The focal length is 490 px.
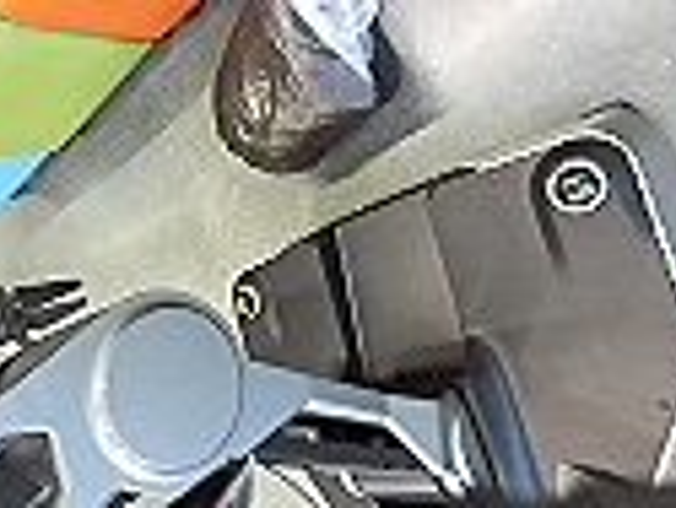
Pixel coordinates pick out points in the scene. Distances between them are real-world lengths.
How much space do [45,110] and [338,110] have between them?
0.812m

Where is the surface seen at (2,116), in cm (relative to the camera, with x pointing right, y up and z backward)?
(-76.8, 31.7, -112.0)

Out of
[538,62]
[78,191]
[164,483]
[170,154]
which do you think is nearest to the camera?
[164,483]

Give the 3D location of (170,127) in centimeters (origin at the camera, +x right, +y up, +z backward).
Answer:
(-44.1, 33.5, -128.8)

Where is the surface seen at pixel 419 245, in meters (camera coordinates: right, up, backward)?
(0.111, 0.011, -0.672)

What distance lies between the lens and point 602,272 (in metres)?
0.492

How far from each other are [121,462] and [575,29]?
776 mm

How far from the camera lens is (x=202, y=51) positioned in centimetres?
115.4

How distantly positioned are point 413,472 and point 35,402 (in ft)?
1.264

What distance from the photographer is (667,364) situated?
0.463m

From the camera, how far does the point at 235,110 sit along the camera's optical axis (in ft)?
2.866

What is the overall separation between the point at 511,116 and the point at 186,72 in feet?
2.644

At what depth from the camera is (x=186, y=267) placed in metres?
1.382

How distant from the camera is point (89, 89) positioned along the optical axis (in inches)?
45.47

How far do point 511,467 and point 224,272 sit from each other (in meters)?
0.908

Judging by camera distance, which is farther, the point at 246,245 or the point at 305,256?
the point at 246,245

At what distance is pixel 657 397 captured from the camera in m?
0.470

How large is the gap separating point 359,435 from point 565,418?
0.735ft

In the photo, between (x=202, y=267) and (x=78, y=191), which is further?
(x=78, y=191)

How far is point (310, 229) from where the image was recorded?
1.074 meters

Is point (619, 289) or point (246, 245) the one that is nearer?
point (619, 289)

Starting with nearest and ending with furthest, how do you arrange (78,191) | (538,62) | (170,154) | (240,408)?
(240,408) → (538,62) → (170,154) → (78,191)

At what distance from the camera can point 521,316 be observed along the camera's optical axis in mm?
545
